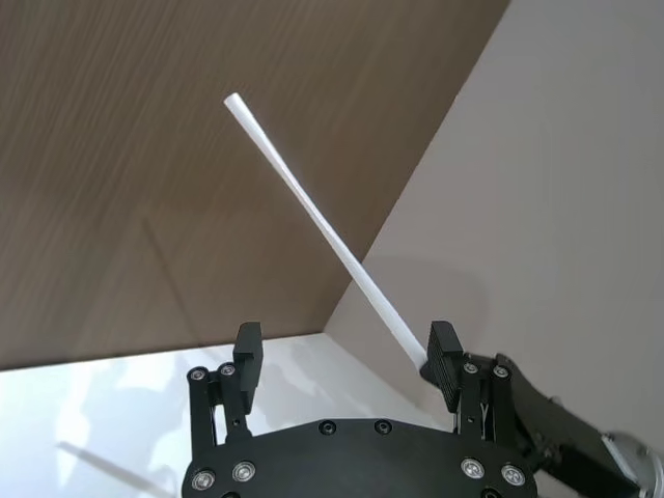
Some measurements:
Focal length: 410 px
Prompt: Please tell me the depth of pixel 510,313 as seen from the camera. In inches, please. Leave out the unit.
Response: 25.3

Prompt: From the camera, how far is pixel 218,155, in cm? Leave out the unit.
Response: 43.1

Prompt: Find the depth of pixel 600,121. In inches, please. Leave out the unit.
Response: 22.2

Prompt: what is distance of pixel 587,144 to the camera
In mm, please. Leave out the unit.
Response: 573

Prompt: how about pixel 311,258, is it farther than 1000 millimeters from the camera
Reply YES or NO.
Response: NO

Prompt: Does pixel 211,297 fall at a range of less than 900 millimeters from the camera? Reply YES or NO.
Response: YES

